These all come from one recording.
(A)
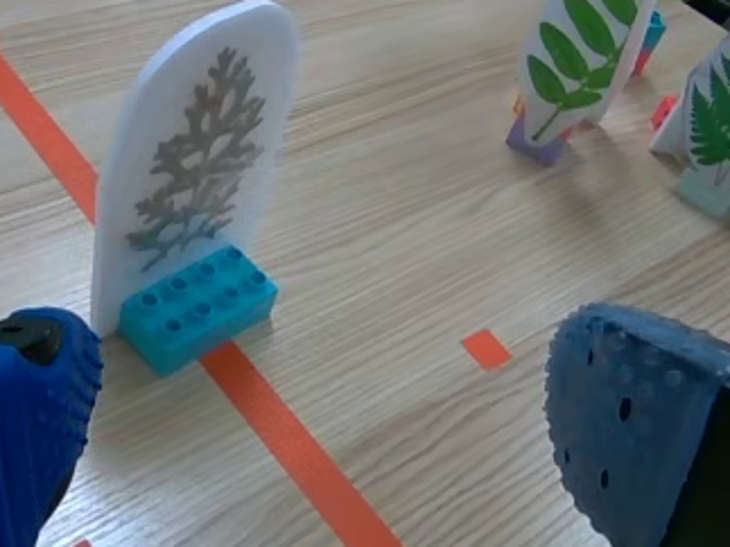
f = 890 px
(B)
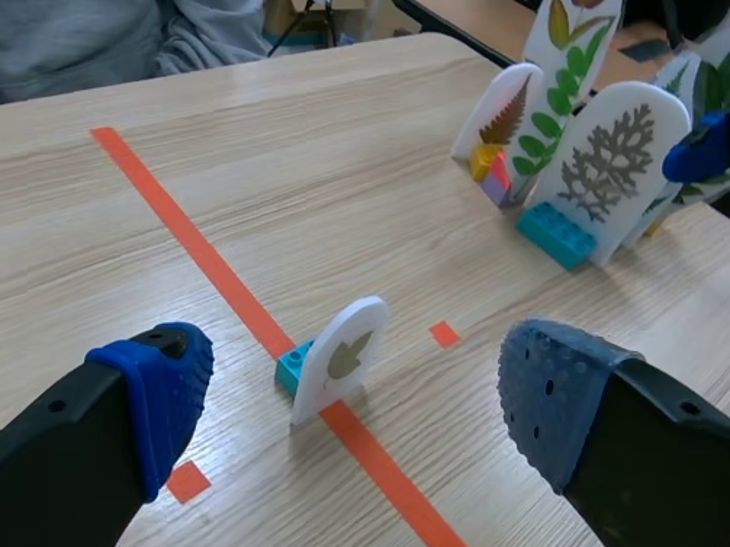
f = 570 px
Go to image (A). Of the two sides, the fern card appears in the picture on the left.
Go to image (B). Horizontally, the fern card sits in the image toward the right.
